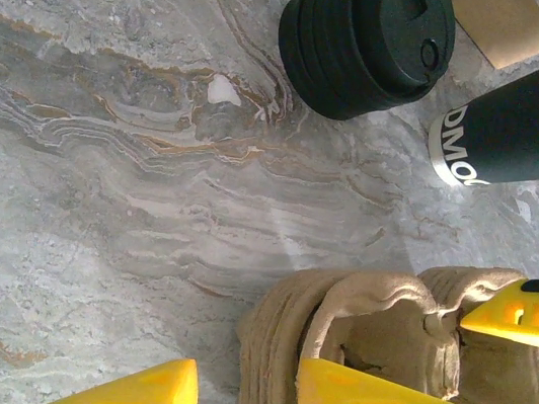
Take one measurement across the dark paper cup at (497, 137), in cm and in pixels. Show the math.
Actual size ≈ 6.9 cm
Edges: (493, 90), (501, 183)
Size in the image = √((501 − 493)² + (183 − 90)²) = 93 px
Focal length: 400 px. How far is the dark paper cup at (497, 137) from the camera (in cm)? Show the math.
Distance from the camera = focal length × actual size ÷ size in the image = 400 × 6.9 ÷ 93 = 29.7 cm
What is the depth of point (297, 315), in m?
0.169
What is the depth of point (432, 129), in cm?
32.8
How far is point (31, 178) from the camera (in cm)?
17.2
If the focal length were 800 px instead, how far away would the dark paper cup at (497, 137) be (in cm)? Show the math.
Distance from the camera = focal length × actual size ÷ size in the image = 800 × 6.9 ÷ 93 = 59.4 cm
